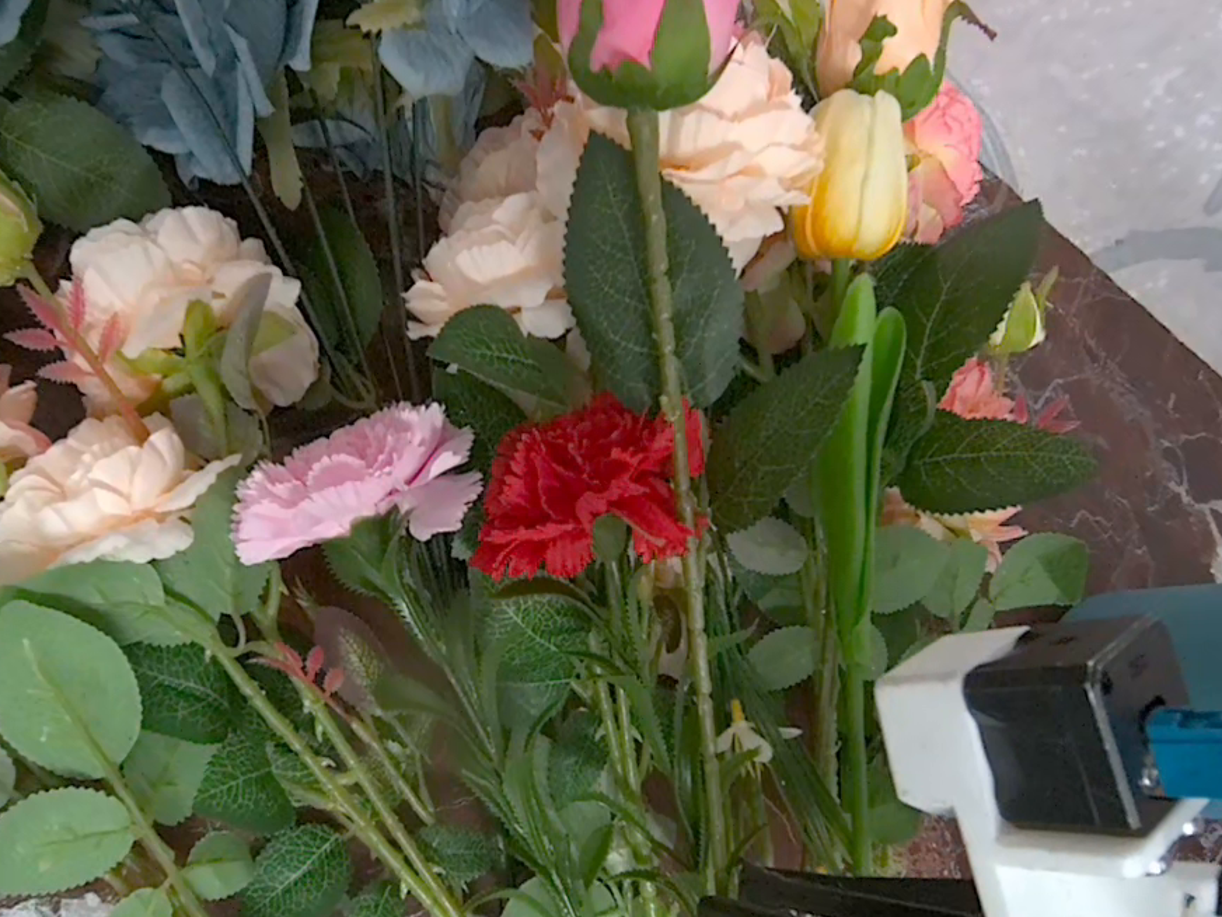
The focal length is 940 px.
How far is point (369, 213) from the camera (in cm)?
35.4
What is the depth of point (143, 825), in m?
0.256
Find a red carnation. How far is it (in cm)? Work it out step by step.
Position in the image: (583, 466)
Endpoints: (485, 503), (670, 471)
Span in the image = sqrt((670 - 485)**2 + (503 - 471)**2) = 188 px
True span ~ 5.0 cm
Distance = focal length * true span / span in the image = 940 * 5.0 / 188 = 25.0 cm
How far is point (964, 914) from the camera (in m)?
0.233
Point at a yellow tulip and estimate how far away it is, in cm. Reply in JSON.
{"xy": [854, 215], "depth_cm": 26.9}
